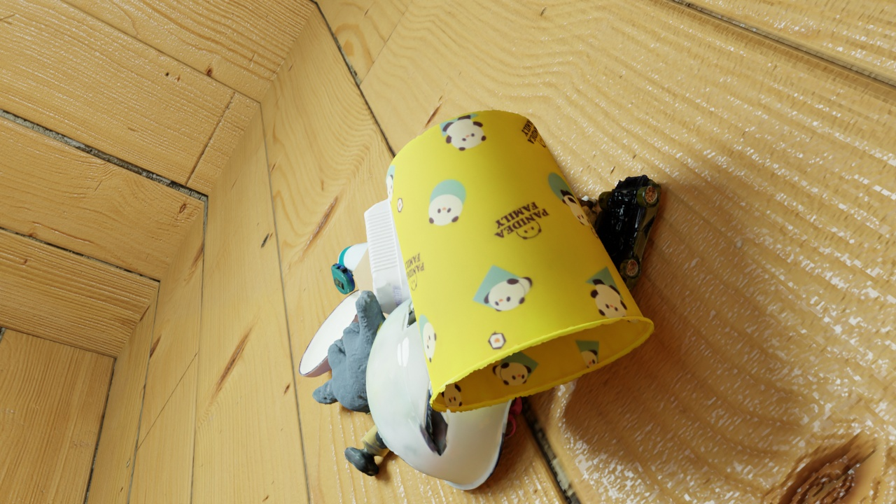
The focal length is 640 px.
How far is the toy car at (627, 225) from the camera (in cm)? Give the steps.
Edge pixels: (654, 181), (626, 285)
Real span ≈ 12.3 cm
Span in pixels = √((654 - 626)² + (285 - 181)²) = 108 px
Depth = focal length × real span / span in pixels = 640 × 12.3 / 108 = 72.9 cm
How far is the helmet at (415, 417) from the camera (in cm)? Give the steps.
Edge pixels: (372, 344), (494, 468)
Real span ≈ 22.2 cm
Span in pixels = √((494 - 372)² + (468 - 344)²) = 174 px
Depth = focal length × real span / span in pixels = 640 × 22.2 / 174 = 81.7 cm
